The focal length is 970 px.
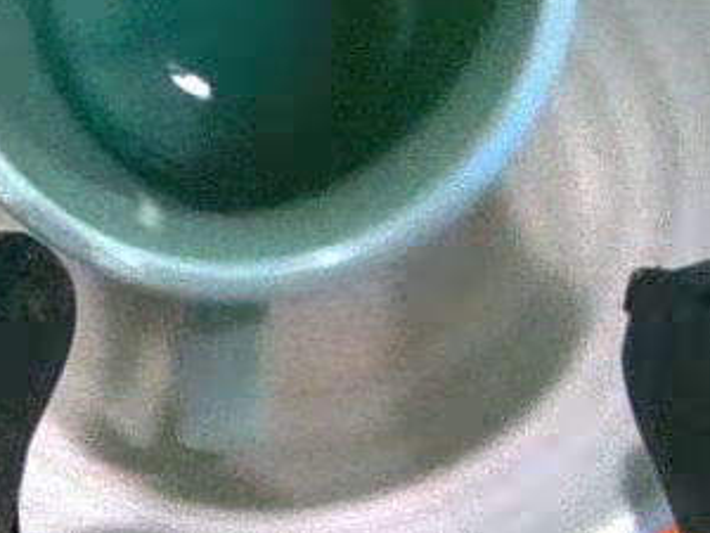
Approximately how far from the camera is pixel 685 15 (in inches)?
6.24

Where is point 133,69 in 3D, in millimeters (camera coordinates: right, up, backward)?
(-36, 32, -152)

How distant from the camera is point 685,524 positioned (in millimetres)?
95

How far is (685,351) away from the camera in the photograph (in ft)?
0.309

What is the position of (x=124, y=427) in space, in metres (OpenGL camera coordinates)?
(-0.040, -0.028, -0.164)

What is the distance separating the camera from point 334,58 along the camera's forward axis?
156 mm

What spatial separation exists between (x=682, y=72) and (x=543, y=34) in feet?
0.166

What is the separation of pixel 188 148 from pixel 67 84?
2.2 centimetres

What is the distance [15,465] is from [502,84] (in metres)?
0.076

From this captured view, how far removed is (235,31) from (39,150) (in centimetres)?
4.3

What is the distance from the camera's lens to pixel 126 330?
0.175 meters

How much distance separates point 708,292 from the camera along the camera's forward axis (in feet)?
0.299

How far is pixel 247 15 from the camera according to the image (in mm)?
155

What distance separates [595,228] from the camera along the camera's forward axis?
0.171 meters

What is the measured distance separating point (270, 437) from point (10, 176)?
0.075m

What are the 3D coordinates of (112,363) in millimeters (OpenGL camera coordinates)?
(-44, -17, -171)

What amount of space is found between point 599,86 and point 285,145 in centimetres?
5.7

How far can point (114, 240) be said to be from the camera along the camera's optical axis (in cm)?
11.6
